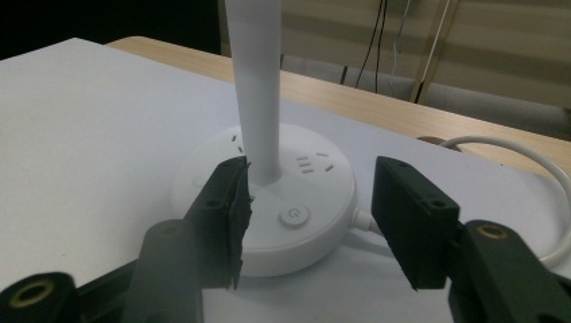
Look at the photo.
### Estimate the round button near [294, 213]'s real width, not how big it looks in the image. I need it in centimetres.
1.6

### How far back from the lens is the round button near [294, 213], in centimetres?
15.6

